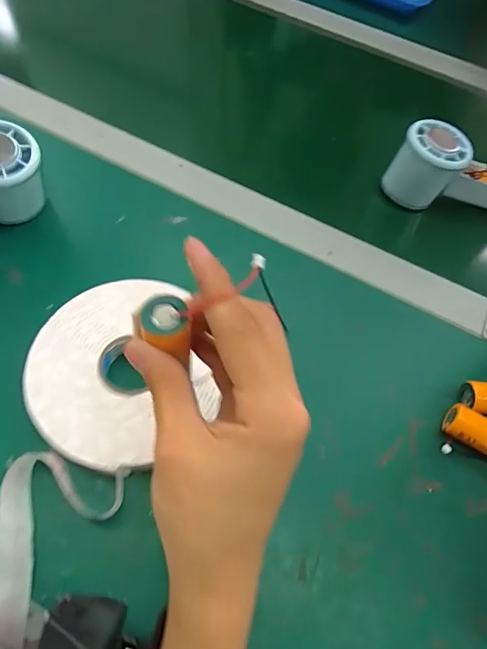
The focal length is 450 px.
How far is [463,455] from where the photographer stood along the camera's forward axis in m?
0.309

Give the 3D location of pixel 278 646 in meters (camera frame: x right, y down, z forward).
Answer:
(0.018, 0.172, 0.247)

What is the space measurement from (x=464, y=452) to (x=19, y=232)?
371mm

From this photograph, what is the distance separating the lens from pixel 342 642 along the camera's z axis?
0.252m

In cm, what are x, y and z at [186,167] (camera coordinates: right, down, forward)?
(-5.4, -14.7, 41.0)

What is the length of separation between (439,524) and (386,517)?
0.033 metres

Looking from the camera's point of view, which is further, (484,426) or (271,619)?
(484,426)

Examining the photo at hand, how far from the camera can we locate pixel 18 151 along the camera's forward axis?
31.9 cm

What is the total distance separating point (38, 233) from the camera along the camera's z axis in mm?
366

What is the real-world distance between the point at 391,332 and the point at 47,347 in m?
0.251

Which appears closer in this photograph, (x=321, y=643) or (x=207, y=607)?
(x=207, y=607)

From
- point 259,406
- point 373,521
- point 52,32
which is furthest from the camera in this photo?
point 52,32

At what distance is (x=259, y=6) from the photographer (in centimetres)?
57.3

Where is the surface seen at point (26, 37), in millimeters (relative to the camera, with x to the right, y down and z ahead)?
(-587, -774, 1156)

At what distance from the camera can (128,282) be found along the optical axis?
32.0 centimetres

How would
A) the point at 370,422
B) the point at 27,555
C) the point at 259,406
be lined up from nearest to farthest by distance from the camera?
the point at 259,406 → the point at 27,555 → the point at 370,422

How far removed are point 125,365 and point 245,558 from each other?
178 millimetres

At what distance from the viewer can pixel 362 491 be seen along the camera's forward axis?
293mm

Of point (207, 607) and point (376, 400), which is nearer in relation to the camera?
point (207, 607)

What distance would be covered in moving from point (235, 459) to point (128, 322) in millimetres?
167

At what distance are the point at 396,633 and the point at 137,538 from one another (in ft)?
0.504

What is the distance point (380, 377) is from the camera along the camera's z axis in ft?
1.106

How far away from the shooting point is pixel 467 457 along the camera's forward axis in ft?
1.013
